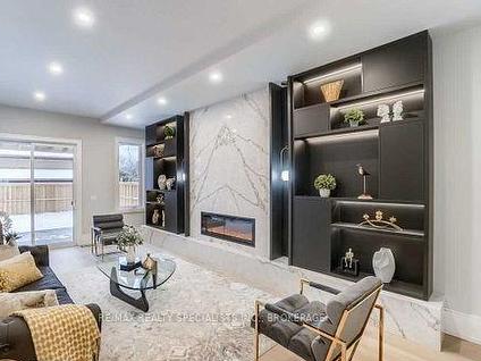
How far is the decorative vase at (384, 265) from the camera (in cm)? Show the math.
Opposite edges: (384, 247), (384, 283)
Actual size ≈ 38.8 cm
Size in pixels = 283 − 247 = 36 px
Focal length ≈ 270 px
Depth = focal length × actual size ÷ size in pixels = 270 × 38.8 ÷ 36 = 291.0 cm
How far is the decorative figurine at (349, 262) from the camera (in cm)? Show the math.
Opposite edges: (349, 248), (349, 274)
Actual size ≈ 33.0 cm
Size in pixels = 274 − 248 = 26 px
Depth = focal length × actual size ÷ size in pixels = 270 × 33.0 ÷ 26 = 342.7 cm
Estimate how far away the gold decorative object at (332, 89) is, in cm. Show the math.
Opposite edges: (320, 87), (342, 87)
Actual size ≈ 27.6 cm
Size in pixels = 342 − 320 = 22 px
Depth = focal length × actual size ÷ size in pixels = 270 × 27.6 ÷ 22 = 338.7 cm
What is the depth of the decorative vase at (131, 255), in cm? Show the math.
Opposite edges: (130, 245), (131, 262)
Actual size ≈ 23.1 cm
Size in pixels = √((131 − 130)² + (262 − 245)²) = 17 px
Depth = focal length × actual size ÷ size in pixels = 270 × 23.1 ÷ 17 = 366.9 cm
